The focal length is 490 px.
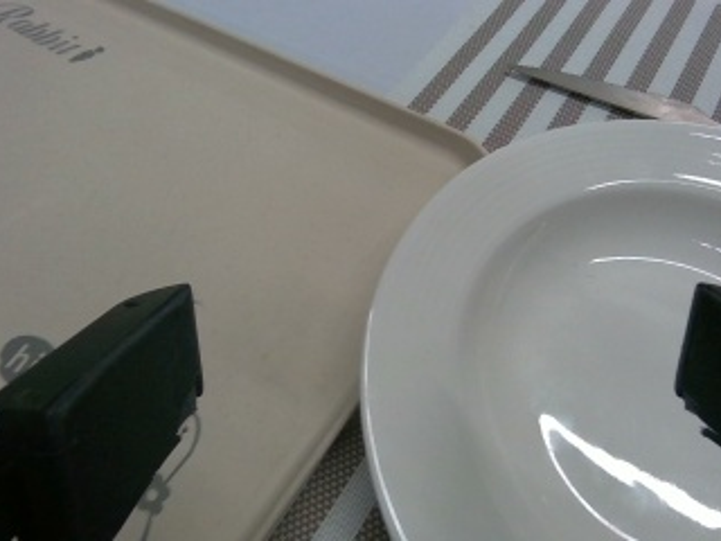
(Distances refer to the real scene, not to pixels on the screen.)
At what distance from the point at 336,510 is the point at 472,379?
0.06 metres

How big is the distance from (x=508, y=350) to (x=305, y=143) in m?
0.14

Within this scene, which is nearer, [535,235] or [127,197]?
[535,235]

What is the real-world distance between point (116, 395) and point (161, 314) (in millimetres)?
16

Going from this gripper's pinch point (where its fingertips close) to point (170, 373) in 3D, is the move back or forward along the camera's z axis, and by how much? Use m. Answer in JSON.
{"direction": "back", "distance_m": 0.030}

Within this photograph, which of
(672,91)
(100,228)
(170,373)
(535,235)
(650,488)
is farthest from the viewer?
(672,91)

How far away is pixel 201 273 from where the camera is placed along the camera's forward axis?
0.675 ft

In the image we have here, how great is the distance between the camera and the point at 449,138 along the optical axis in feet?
0.74

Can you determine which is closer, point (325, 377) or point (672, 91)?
point (325, 377)

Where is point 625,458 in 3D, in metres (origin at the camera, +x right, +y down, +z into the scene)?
(0.087, 0.062, 0.155)

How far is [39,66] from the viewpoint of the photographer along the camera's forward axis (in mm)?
283

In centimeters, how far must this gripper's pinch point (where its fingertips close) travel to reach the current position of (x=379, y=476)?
5.2

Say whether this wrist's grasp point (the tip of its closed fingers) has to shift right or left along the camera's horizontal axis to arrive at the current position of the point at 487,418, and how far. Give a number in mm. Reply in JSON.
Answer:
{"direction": "right", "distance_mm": 26}

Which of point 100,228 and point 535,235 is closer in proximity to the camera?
point 535,235

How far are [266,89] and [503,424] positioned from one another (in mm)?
205

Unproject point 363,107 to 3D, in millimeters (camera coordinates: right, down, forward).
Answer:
(2, -83, 247)

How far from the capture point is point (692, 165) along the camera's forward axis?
18.2 centimetres

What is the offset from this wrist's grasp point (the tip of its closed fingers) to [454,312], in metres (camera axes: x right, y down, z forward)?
(0.015, 0.005, 0.049)

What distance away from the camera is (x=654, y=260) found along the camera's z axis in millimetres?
185

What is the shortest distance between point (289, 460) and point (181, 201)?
127 mm

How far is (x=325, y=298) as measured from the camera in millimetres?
196

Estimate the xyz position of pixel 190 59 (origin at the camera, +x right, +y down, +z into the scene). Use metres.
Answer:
(-0.095, -0.118, 0.279)

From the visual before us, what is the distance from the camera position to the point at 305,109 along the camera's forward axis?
0.830 ft

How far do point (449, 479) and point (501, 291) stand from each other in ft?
0.23

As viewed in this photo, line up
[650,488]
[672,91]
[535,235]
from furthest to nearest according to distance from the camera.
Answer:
1. [672,91]
2. [535,235]
3. [650,488]

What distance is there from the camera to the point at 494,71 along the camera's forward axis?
263 millimetres

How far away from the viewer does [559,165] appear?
18.5cm
